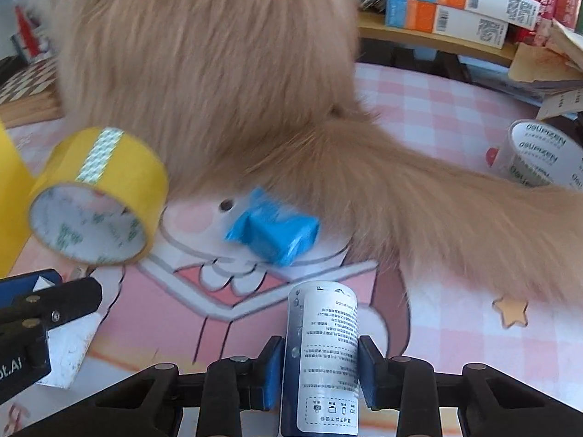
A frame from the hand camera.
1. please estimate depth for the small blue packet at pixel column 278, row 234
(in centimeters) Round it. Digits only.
18
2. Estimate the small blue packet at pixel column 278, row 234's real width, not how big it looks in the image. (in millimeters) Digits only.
42
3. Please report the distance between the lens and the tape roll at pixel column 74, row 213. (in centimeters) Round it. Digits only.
19
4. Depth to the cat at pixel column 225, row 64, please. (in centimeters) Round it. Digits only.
16
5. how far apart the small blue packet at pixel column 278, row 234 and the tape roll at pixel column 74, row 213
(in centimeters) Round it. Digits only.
15
